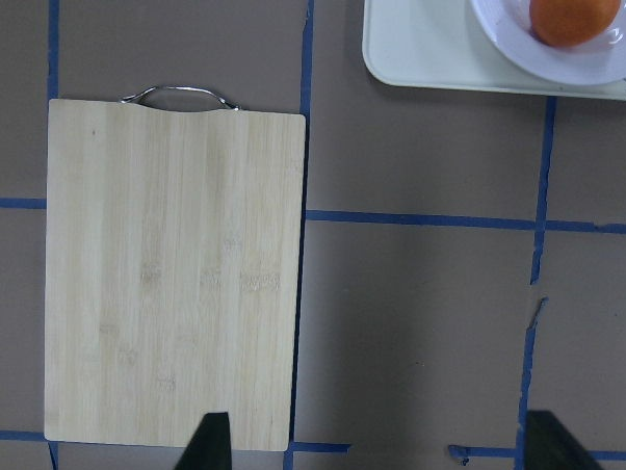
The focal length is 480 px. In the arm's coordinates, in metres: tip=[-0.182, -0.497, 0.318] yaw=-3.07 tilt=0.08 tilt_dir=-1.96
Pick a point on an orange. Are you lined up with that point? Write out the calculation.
Orange: at (572, 17)
Where the gripper would land: (339, 295)
Gap right in the picture ≈ 0.203 m
Gap up in the picture ≈ 0.246 m
Picture right, in the arm's axes = (cos(yaw), sin(yaw)) = (cos(-3.07), sin(-3.07)) = (-0.997, -0.072)
Picture up, in the arm's axes = (-sin(yaw), cos(yaw)) = (0.072, -0.997)
Move = gap right × picture right + gap up × picture up = 0.203 × (-0.997, -0.072) + 0.246 × (0.072, -0.997) = (-0.185, -0.260) m
Target = tip + move = (-0.182, -0.497) + (-0.185, -0.260) = (-0.367, -0.757) m
Length of the move = √((-0.185)² + (-0.260)²) = 0.319 m
Lined up (within 0.02 m)? 0.319 ≥ 0.02, so no
